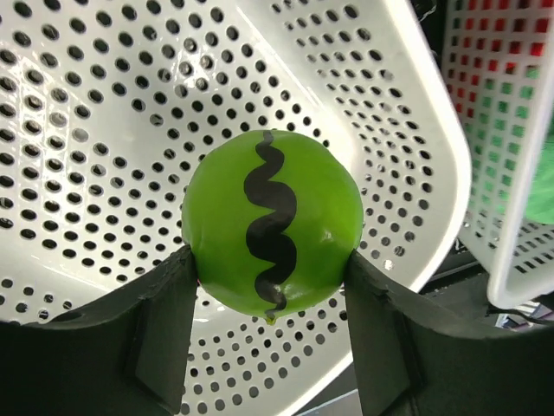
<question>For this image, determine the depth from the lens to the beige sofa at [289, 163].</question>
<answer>not visible</answer>
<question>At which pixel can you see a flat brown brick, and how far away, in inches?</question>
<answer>no flat brown brick in this image</answer>
